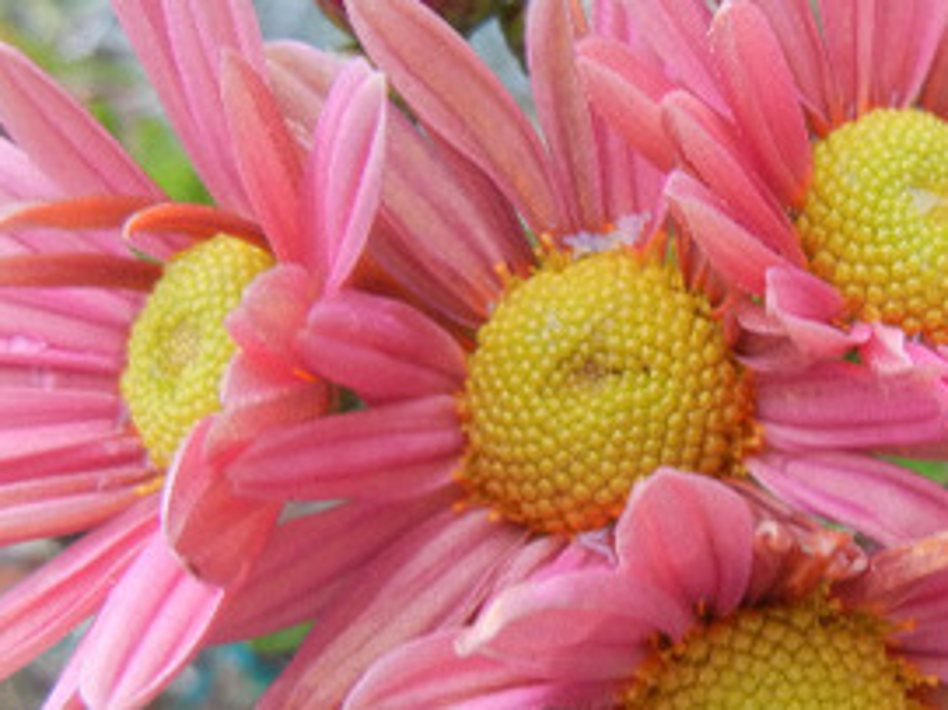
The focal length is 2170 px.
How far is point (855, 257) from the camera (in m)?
0.135
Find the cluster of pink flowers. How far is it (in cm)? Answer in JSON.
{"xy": [617, 459], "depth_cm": 12.6}
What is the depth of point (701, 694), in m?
0.133
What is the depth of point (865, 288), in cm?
13.5
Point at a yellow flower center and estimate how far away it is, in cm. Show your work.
Pixel: (599, 389)
Edges: (463, 473), (718, 316)
Apparent span = √((718 - 463)² + (473 - 316)²) = 299 px
Physical span ≈ 1.8 cm
Distance from the camera = focal length · physical span / apparent span = 2170 · 1.8 / 299 = 13.1 cm
